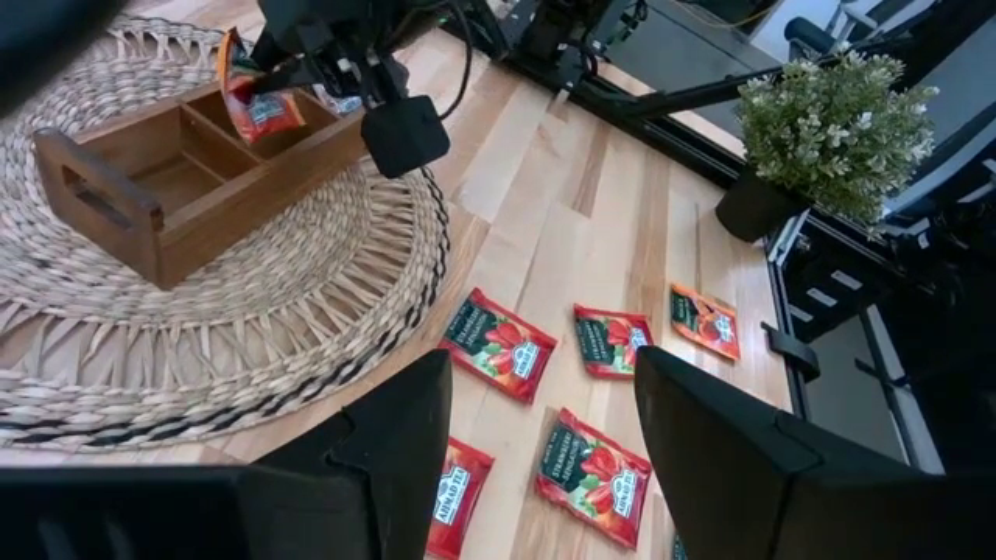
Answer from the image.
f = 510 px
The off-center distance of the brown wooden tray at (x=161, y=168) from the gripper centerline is 22.9 cm left.
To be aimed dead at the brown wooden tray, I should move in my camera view up.
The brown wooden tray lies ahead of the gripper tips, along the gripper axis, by 22.9 cm.
